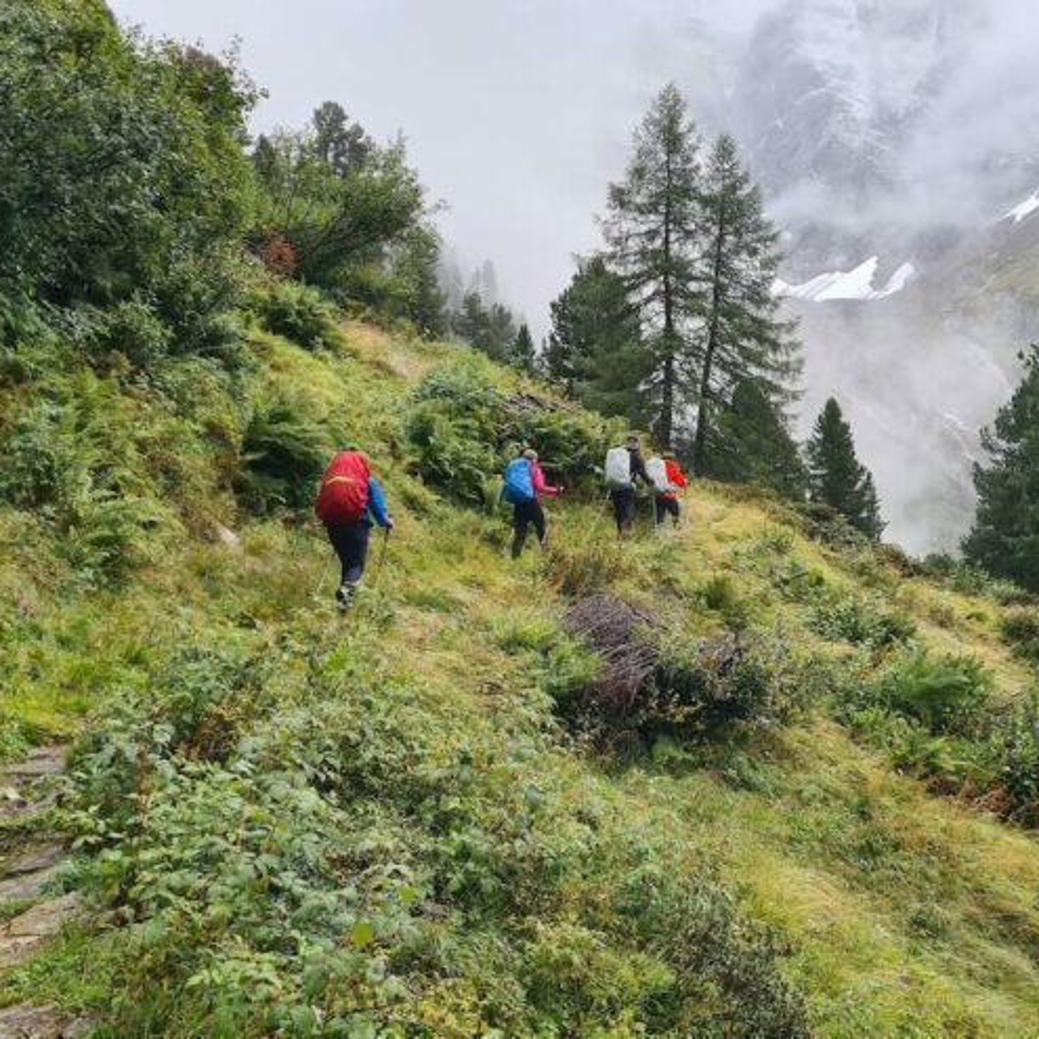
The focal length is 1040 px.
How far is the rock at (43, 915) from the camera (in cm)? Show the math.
Edge pixels: (7, 929), (78, 903)
Physical span ≈ 30.7 cm
Span in pixels = √((78 − 7)² + (929 − 903)²) = 76 px
Distance from the camera = focal length × physical span ÷ span in pixels = 1040 × 30.7 ÷ 76 = 420.1 cm
